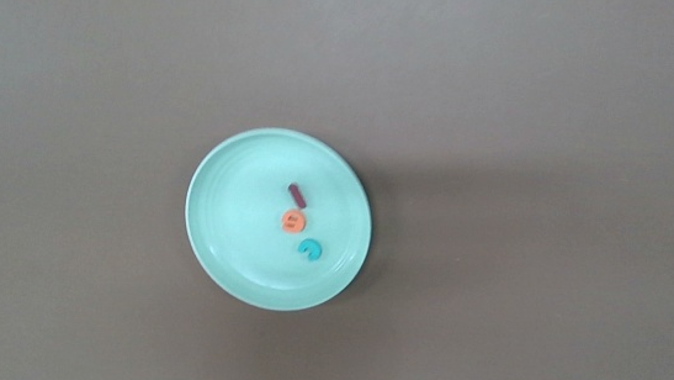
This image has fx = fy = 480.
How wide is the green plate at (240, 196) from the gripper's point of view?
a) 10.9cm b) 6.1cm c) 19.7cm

c)

